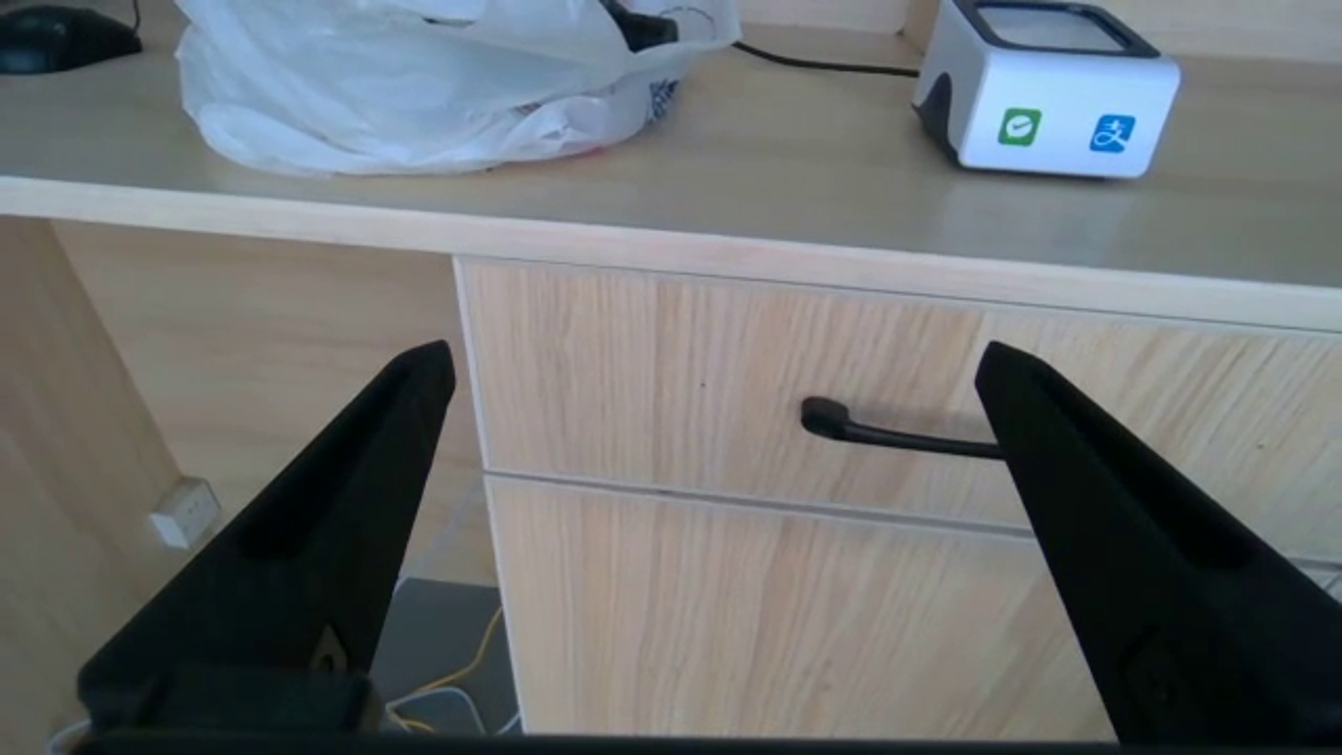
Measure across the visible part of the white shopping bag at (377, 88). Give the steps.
Real span ≈ 24.0 cm
Edges: (181, 88), (676, 88)
Span in the image = 676 - 181 = 495 px
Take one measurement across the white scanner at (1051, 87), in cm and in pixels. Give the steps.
Real span ≈ 12.9 cm
Edges: (918, 78), (1176, 96)
Span in the image = √((1176 - 918)² + (96 - 78)²) = 259 px
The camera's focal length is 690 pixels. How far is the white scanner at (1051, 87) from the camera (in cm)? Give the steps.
Depth = focal length × real span / span in the image = 690 × 12.9 / 259 = 34.4 cm
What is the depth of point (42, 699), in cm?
94.3
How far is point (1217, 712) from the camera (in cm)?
7.1
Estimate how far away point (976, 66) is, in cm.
32.9
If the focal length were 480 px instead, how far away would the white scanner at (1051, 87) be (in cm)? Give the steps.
Depth = focal length × real span / span in the image = 480 × 12.9 / 259 = 23.9 cm
